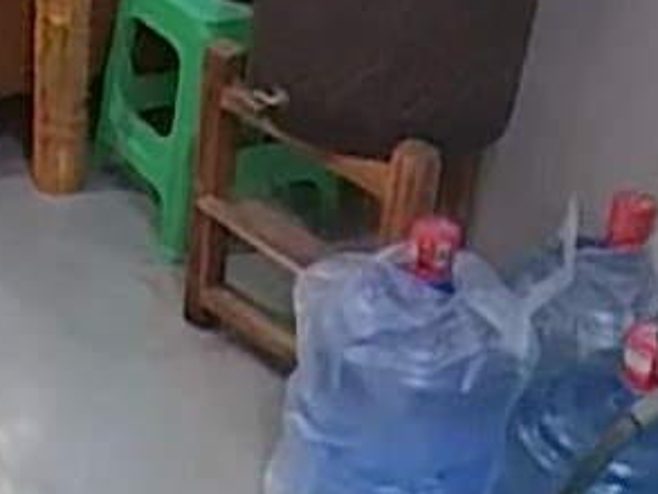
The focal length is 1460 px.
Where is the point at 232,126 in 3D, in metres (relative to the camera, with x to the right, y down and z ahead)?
(-0.144, -0.178, 2.150)

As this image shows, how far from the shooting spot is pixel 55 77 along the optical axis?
255.6 centimetres

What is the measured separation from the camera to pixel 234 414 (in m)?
2.125

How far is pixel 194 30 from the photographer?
237.1 centimetres

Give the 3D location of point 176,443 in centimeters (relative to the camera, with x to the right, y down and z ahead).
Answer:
(-22.0, 28.2, 208.9)

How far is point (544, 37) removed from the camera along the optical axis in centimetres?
214.8

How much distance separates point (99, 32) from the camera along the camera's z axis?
256.4cm

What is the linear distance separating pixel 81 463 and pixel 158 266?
480mm

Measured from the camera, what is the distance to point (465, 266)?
5.809 ft

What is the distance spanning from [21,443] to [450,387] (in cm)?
72.6

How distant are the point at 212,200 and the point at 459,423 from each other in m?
0.634

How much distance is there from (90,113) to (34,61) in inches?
5.30

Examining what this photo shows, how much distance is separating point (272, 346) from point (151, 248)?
0.366 m

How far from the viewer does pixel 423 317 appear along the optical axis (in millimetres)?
1701

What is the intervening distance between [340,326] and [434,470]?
0.664 feet

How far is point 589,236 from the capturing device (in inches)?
72.46

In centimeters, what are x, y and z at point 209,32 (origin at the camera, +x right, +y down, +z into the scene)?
(-19.6, -35.2, 238.4)

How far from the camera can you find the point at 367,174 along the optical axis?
6.407 ft
